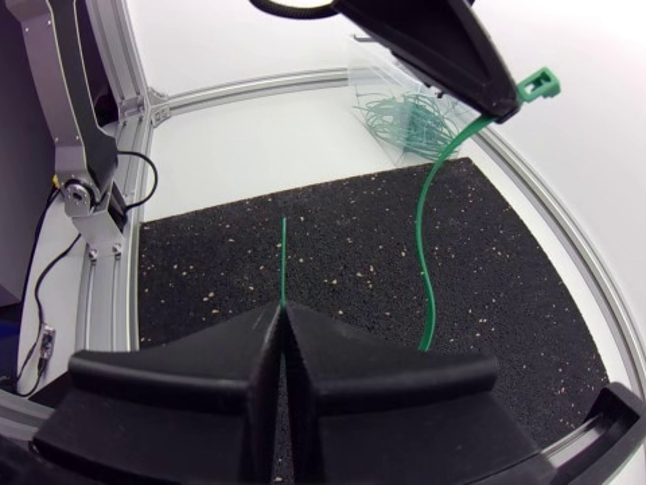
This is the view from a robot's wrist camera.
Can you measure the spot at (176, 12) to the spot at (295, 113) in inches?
14.0 in
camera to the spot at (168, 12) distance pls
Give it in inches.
17.6 in
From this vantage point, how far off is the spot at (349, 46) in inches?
20.7 in
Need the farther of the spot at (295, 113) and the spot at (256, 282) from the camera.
The spot at (295, 113)
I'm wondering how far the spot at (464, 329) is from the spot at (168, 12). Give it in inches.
30.3 in
